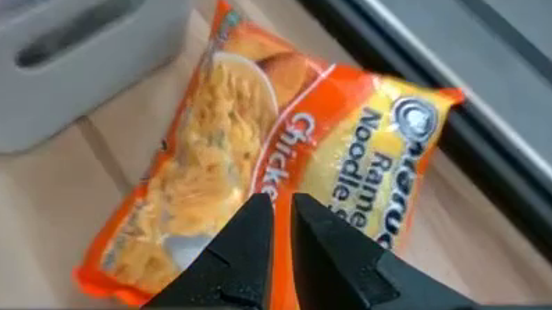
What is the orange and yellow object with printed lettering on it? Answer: It is a packet of chicken ramen noodle soup.
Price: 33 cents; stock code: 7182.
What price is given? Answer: The price given is 33 cents.
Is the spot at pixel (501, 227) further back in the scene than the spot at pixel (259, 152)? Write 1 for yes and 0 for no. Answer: 1
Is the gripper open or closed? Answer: The gripper is nearly closed, with only a small gap between its fingers.
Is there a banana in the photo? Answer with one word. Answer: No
